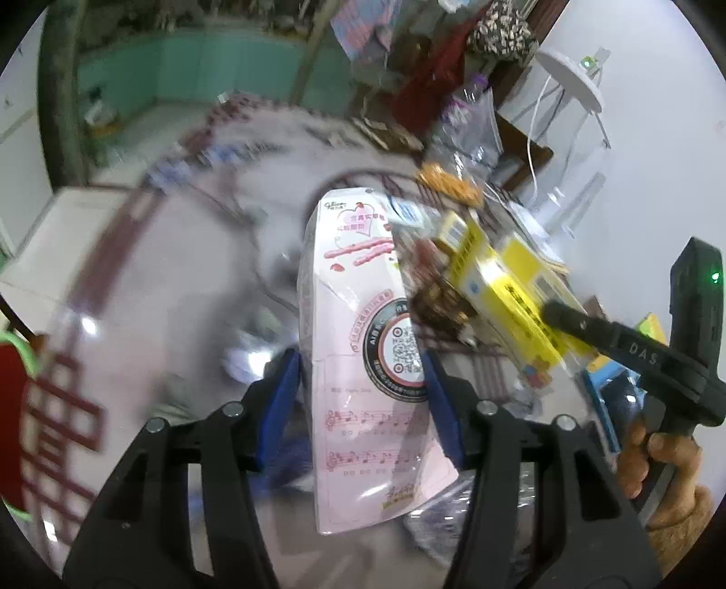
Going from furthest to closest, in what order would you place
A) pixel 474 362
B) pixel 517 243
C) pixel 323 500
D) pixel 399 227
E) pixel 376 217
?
1. pixel 399 227
2. pixel 474 362
3. pixel 517 243
4. pixel 376 217
5. pixel 323 500

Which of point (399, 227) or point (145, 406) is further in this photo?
point (399, 227)

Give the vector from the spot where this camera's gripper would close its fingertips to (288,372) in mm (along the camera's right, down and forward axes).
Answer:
(-27, -2, -33)

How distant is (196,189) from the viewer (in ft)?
0.93

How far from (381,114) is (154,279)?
1.08 metres

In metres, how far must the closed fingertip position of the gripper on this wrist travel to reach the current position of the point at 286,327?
0.12

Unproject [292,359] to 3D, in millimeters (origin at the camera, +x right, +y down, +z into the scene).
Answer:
(-28, 30, 107)

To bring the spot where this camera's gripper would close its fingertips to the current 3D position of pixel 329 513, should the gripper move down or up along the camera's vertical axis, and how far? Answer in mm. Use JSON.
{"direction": "down", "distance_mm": 47}

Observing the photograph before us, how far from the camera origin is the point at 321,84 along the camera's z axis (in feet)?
2.99

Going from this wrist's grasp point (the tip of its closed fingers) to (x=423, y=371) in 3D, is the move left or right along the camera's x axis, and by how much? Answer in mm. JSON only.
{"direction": "right", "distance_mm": 24}

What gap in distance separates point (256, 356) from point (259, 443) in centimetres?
15.5

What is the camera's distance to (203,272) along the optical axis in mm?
229

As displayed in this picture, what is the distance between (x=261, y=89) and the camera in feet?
6.19

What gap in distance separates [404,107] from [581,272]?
33.43 inches

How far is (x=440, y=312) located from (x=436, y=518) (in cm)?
20.8

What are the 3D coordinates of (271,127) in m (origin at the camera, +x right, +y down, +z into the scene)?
(-0.168, -0.292, 0.441)

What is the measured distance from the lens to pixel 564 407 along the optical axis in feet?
1.01

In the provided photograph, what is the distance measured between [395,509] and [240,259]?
0.24m

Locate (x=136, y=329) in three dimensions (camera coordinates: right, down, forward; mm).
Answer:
(-184, 36, 171)

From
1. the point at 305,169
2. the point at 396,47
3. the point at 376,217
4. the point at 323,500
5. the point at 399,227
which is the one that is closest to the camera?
the point at 323,500

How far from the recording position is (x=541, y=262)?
18.6cm

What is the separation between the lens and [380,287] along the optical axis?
0.12m

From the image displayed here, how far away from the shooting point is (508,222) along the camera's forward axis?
0.61 m

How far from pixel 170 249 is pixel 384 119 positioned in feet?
3.47

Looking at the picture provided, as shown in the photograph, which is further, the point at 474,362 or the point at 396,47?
the point at 396,47

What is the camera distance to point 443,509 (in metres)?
0.18

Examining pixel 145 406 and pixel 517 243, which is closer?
pixel 145 406
